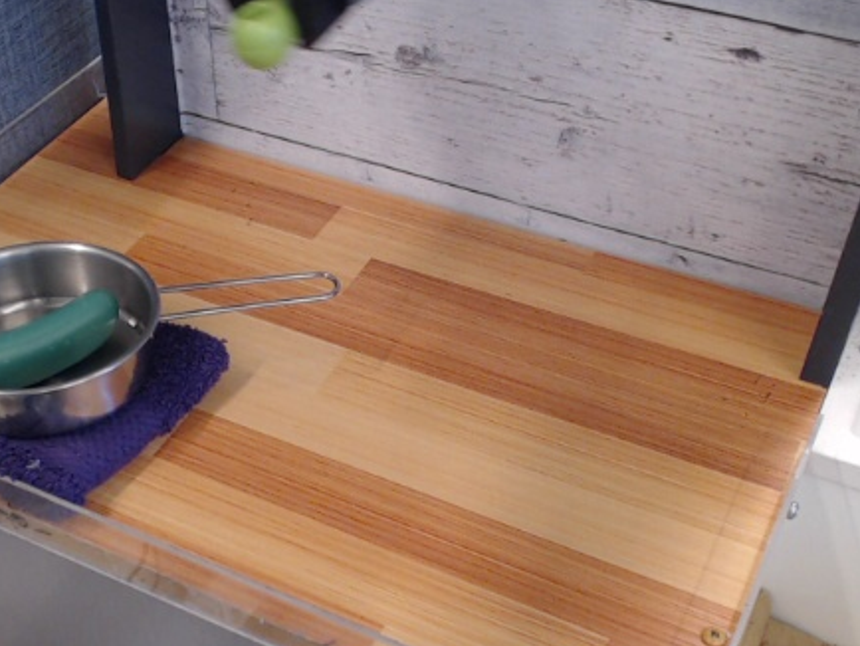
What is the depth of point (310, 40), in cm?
44.0
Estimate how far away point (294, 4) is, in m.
0.430
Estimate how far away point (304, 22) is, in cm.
43.4
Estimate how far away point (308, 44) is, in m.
0.443
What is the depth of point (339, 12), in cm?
44.9
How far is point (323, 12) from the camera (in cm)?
44.1
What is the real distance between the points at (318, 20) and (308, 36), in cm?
0.8
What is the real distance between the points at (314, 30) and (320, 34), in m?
0.003
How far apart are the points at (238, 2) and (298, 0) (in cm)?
2.9
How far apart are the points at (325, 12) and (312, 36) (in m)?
0.012
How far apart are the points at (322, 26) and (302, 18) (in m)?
0.008
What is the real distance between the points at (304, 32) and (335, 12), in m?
0.018
